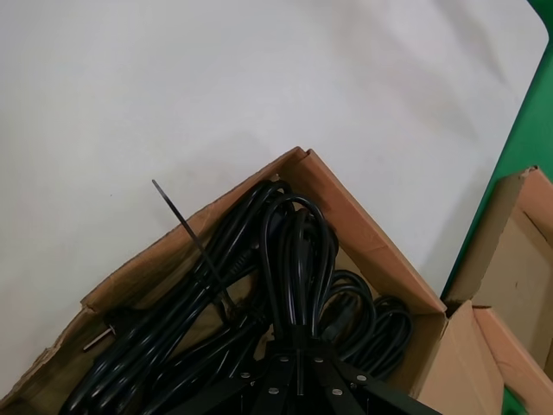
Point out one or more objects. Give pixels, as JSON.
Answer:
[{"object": "thin black tie", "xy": [187, 226]}]

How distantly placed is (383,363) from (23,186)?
284 millimetres

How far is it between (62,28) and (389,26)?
384mm

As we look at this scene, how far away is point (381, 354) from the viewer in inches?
10.32

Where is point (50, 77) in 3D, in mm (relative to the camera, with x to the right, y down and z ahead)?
(-162, -94, 238)

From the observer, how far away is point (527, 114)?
0.568 m

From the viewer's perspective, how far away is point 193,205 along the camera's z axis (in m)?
0.262

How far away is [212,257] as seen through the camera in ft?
0.754

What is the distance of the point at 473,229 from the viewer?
416 mm

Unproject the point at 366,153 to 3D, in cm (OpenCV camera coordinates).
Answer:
(9.5, -6.1, 36.5)

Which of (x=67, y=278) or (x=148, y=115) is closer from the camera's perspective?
(x=67, y=278)

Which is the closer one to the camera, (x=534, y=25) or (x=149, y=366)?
(x=149, y=366)

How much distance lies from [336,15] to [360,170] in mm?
199

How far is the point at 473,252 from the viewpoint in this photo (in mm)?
380

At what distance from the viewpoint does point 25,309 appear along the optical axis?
0.198 m

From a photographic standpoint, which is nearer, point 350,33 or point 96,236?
point 96,236

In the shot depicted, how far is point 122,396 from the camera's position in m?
0.176

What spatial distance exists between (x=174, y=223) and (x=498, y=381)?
1.200ft
